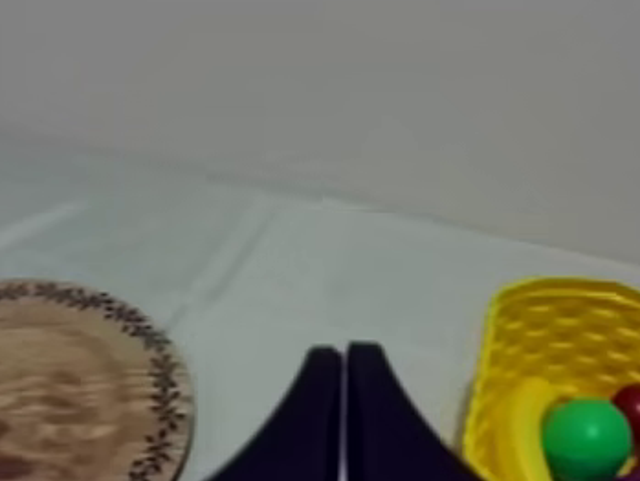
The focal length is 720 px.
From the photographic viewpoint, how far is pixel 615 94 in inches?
24.27

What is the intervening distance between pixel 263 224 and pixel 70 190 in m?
0.220

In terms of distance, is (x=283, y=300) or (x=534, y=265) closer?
(x=283, y=300)

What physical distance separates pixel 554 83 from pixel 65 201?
0.508m

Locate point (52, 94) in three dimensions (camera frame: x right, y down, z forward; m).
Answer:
(-0.320, -0.169, 0.795)

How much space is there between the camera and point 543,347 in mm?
509

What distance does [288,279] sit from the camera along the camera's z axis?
2.094 ft

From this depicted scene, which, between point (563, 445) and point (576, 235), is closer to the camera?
point (563, 445)

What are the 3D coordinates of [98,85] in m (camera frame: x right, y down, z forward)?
(-0.254, -0.173, 0.772)

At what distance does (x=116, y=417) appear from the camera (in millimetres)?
486

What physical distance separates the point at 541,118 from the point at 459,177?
10.3 cm

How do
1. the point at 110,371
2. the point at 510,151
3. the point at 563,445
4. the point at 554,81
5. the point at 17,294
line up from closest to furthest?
the point at 563,445
the point at 110,371
the point at 17,294
the point at 554,81
the point at 510,151

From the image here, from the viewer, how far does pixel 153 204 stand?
0.723 meters

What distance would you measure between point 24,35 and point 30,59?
30 mm

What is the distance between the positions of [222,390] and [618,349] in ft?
0.978

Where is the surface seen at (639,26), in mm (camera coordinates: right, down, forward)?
(287, -192, 578)

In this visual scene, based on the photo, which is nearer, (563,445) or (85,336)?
(563,445)

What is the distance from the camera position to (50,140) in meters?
0.827

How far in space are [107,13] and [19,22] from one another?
130 mm

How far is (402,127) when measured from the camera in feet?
2.280

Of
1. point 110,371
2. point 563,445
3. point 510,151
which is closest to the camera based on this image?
point 563,445

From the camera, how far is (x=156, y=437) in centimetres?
46.6

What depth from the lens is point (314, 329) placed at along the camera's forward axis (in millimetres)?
584
